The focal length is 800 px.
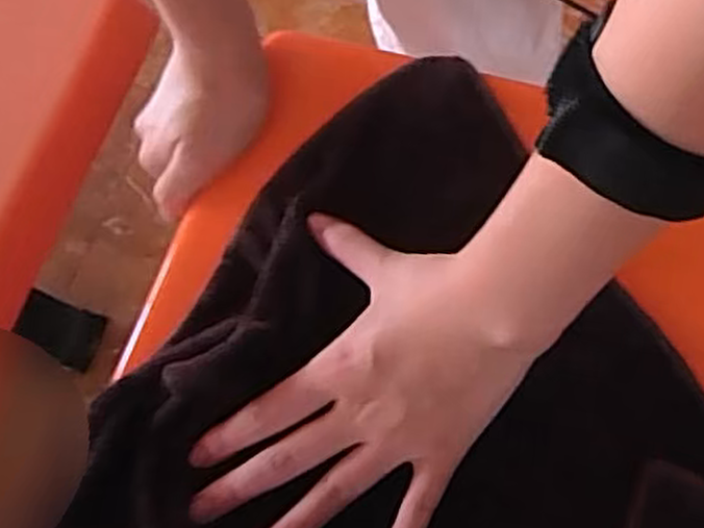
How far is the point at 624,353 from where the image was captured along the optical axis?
325mm

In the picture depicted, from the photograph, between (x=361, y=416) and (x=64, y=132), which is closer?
(x=361, y=416)

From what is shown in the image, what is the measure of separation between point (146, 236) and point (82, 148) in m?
0.416

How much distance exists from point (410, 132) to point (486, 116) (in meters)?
0.037

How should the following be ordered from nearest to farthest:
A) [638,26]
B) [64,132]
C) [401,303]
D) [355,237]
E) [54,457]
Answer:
[638,26], [401,303], [355,237], [64,132], [54,457]

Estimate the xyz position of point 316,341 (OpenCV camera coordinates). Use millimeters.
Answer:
(-13, 32, 345)

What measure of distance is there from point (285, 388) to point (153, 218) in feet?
1.893

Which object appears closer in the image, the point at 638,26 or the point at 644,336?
the point at 638,26

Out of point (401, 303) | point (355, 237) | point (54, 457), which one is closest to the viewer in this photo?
point (401, 303)

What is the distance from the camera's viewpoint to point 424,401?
0.309m

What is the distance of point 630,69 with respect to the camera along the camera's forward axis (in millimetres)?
186

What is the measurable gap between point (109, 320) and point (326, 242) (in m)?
0.533

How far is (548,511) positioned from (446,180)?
156 millimetres

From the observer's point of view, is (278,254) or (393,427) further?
(278,254)

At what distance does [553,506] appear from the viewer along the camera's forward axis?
0.311 metres

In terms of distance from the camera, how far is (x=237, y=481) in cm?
33.7

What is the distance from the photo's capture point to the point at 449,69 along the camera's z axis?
388 millimetres

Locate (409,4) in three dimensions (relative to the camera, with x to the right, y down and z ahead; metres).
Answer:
(0.046, -0.199, 0.615)

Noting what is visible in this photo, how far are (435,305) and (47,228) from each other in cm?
23.9

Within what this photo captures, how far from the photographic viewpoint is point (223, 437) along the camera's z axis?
341 millimetres

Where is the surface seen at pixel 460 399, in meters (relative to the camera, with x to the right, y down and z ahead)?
(0.043, 0.052, 0.306)

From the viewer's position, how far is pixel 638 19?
18.4 cm

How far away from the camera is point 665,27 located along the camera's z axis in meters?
0.175
